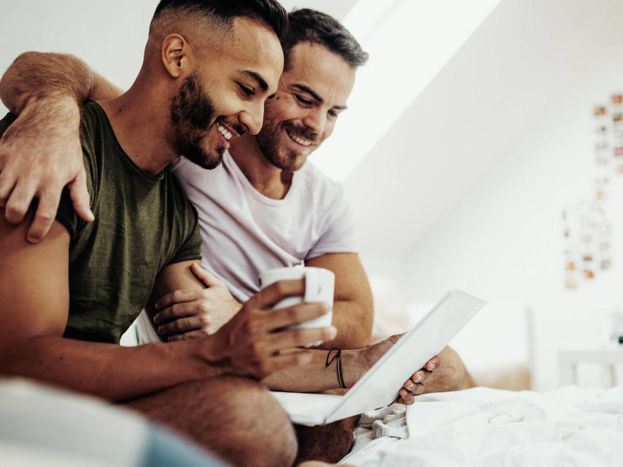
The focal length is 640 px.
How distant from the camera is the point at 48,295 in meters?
0.86

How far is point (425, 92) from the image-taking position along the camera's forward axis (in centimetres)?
292

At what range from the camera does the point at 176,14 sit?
4.10 feet

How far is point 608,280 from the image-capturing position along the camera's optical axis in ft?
11.5

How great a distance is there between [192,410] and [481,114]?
2.90 m

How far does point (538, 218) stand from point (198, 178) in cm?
272

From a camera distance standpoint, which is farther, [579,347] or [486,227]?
[486,227]

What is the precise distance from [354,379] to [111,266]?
0.51 m

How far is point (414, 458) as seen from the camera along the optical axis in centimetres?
84

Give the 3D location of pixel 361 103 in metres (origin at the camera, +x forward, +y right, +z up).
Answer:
(2.90, 0.23, 0.59)

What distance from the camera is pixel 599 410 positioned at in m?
1.23

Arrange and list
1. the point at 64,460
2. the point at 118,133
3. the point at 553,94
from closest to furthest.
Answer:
1. the point at 64,460
2. the point at 118,133
3. the point at 553,94

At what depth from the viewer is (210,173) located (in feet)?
4.99

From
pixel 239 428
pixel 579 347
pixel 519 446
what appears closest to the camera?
pixel 239 428

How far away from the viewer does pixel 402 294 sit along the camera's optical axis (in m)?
3.95

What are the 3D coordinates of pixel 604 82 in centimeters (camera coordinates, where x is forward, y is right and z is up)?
(360, 167, 86)

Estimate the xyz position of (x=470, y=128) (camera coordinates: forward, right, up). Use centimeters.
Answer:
(336, 84, 55)

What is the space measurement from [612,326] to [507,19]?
1.66m

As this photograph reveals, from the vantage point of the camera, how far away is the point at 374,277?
11.7 feet

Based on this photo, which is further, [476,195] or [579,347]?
[476,195]

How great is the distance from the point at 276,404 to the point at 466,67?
249 centimetres

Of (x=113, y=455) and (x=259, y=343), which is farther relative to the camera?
(x=259, y=343)

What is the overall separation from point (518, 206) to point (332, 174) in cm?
134
